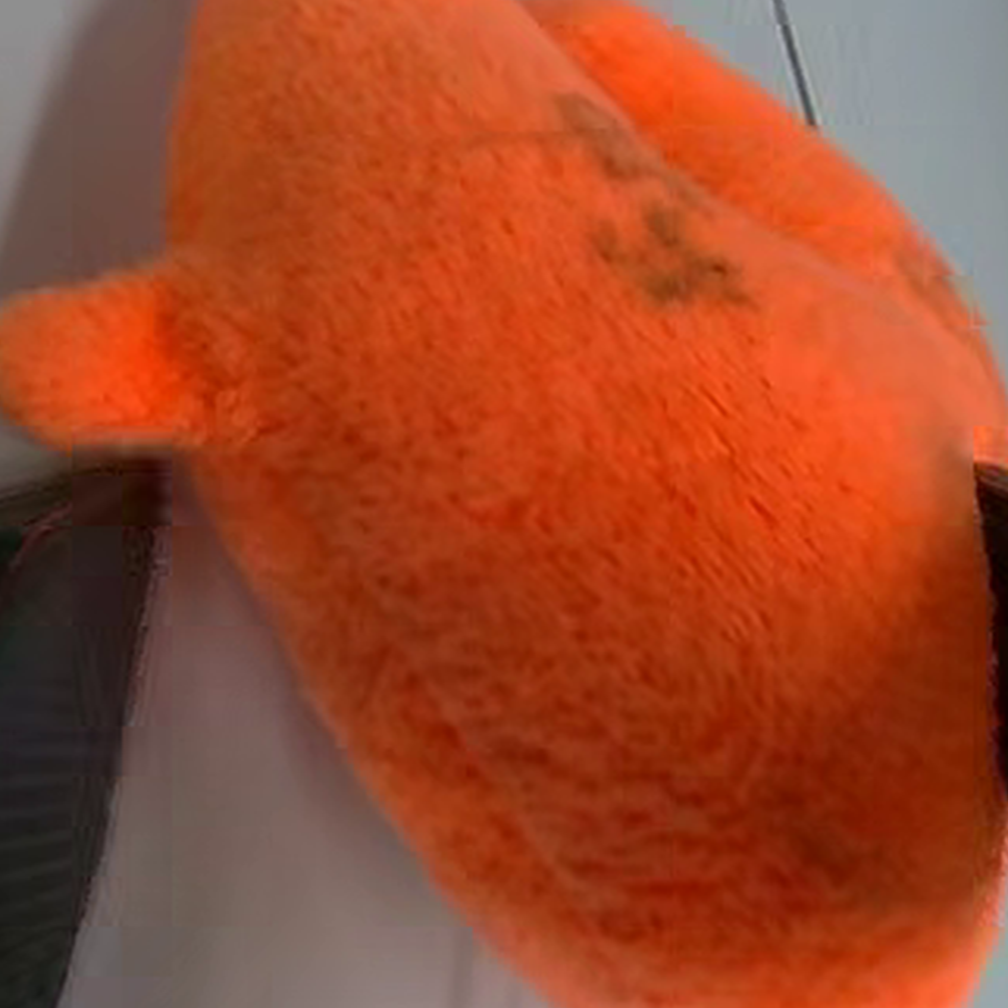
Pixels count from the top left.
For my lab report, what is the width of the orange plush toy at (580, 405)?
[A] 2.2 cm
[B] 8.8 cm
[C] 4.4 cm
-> [B]
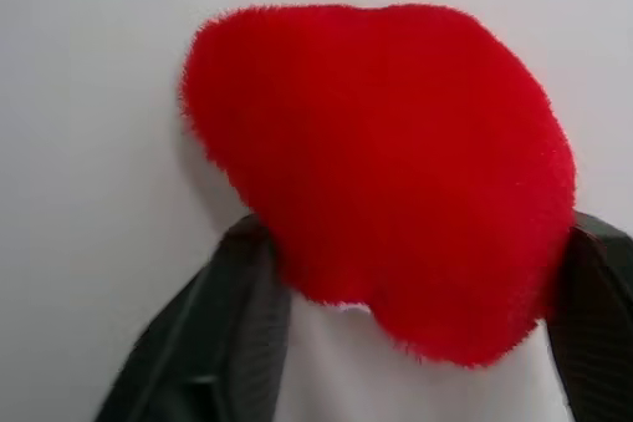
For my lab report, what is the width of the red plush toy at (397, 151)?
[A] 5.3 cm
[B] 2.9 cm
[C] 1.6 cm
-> [A]
